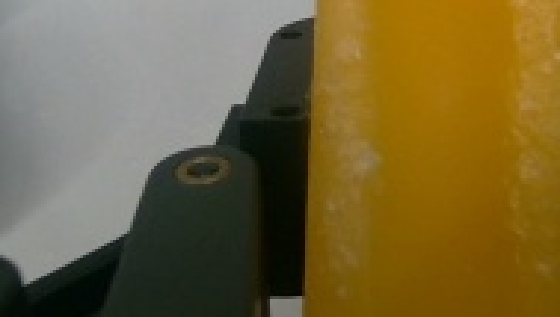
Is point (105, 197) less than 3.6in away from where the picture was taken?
no
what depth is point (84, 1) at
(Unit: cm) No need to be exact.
21cm
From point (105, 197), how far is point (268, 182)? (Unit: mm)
120mm
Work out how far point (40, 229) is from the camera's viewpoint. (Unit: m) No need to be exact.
0.20m
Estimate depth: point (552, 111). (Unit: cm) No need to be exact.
7cm
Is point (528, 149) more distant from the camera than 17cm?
no
